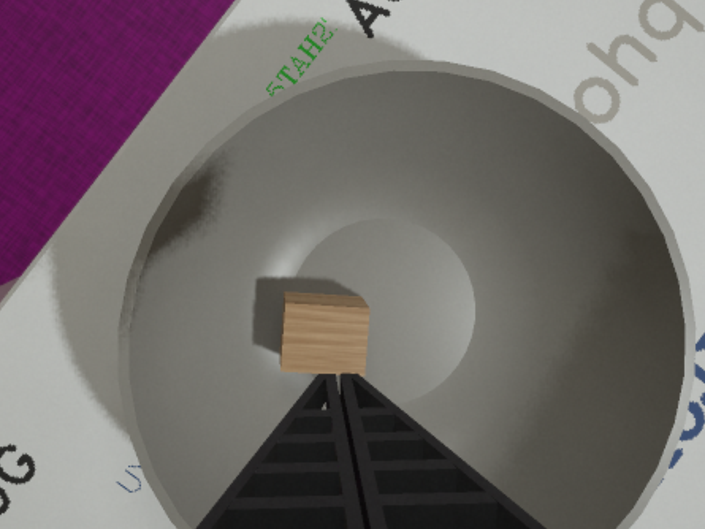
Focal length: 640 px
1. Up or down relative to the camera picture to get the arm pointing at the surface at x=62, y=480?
down
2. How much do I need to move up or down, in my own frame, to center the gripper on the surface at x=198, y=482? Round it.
0.06 m down
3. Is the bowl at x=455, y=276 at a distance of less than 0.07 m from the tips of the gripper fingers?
nope
